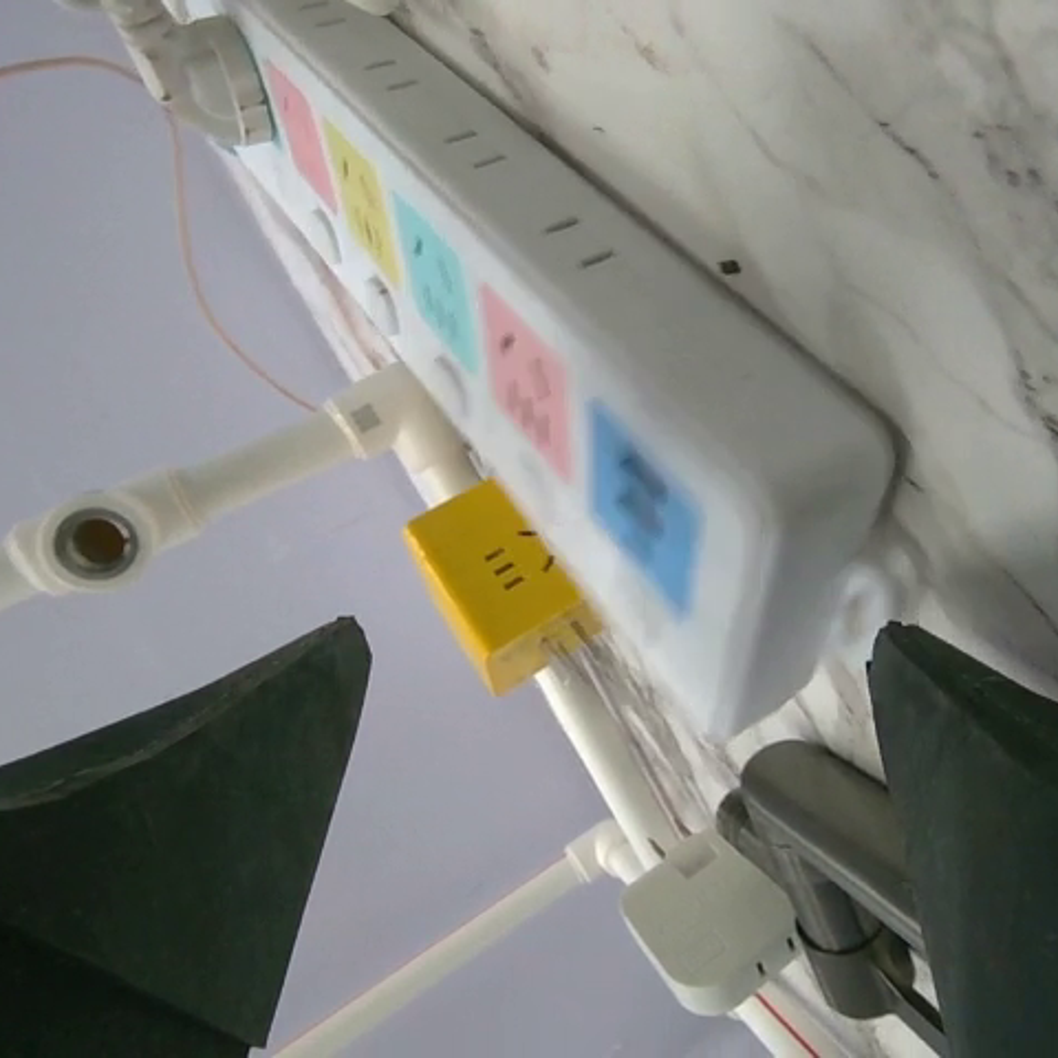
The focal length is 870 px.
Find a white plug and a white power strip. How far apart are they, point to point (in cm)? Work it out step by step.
White plug: pixel (710, 920), depth ≈ 28.7 cm
White power strip: pixel (702, 474), depth ≈ 13.7 cm
Difference in the image plane ≈ 13.8 cm
Depth difference = 28.7 - 13.7 = 15.0 cm
Straight-line distance = √(difference in the image plane² + depth difference²) = √(13.8² + 15.0²) = 20.4 cm
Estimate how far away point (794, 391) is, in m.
0.144
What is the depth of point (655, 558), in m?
0.165
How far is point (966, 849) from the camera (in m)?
0.105
